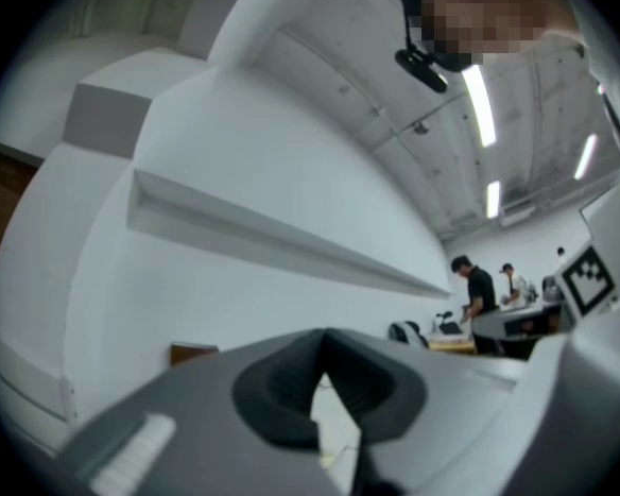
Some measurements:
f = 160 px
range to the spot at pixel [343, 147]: 135 cm
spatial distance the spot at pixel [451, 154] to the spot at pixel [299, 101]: 241 cm
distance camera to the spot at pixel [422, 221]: 257 cm
